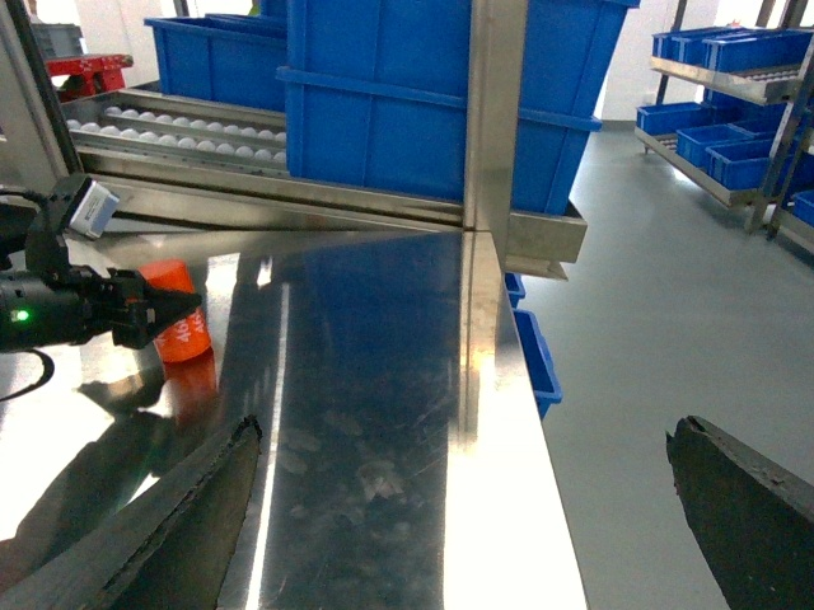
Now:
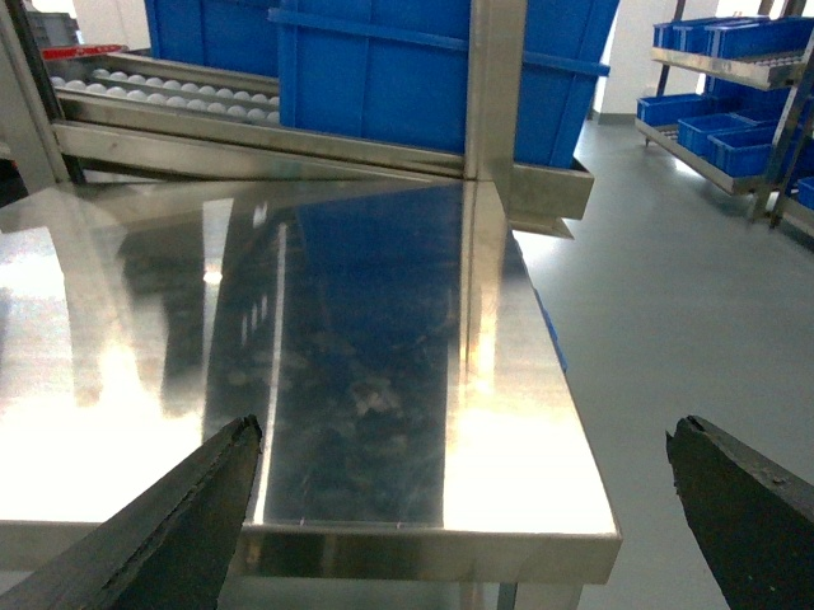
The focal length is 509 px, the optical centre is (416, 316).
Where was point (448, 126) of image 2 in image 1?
[448, 175]
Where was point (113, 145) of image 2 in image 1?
[130, 197]
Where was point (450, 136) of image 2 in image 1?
[450, 184]
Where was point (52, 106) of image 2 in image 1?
[72, 159]
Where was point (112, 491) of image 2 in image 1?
hidden
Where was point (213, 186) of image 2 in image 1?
[223, 236]
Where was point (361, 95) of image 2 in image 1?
[365, 147]
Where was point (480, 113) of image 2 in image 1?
[477, 170]
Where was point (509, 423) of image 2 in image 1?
[499, 511]
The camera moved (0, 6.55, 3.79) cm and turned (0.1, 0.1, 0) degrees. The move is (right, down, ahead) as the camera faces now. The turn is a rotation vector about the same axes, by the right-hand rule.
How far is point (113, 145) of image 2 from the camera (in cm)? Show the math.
In image 1: (130, 197)
Lens distortion: small
With the camera's turn undone = (130, 197) rotated by (-0.1, -0.1, 0) degrees = (129, 198)
Disparity in y = 198 - 145 = 53 px
Pixels from centre = 198 - 316 = -118 px
Depth = (focal length * move down - pixels from centre * move ahead) / disparity = (509 * 6.55 - (-118) * 3.79) / 53 = (3333.95 - (-447.22)) / 53 = 3781.17 / 53 = 71.3 cm
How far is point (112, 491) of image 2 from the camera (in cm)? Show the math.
In image 1: hidden, so can't triangulate
Depth: about 24.9 cm
